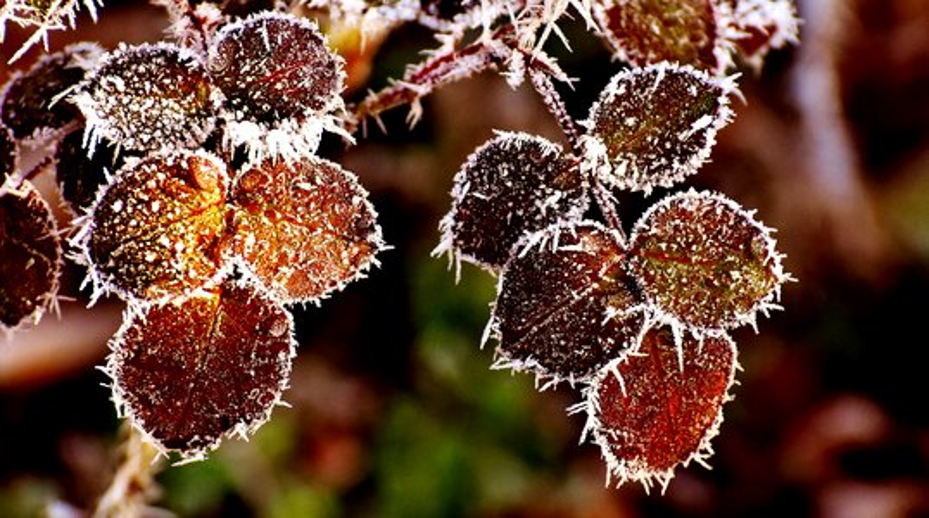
Say the depth of the thorny stem near (555, 104).
16.2cm

For the log: distance between the thorny stem near (555, 104) and the spot at (722, 218)?
2.3cm

Tell me the distance between the camera and the spot at (722, 218).
15.7cm

